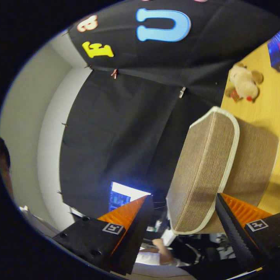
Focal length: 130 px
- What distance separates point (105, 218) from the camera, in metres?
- roughly 0.090 metres
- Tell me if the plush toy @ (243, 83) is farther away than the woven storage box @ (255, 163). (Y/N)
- Y
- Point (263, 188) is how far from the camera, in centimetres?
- roughly 15.4 centimetres
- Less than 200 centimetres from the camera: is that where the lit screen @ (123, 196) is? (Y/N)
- Y
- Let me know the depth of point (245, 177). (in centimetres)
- roughly 16.5 centimetres
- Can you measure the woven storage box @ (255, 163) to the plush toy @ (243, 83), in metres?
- roughly 0.321 metres
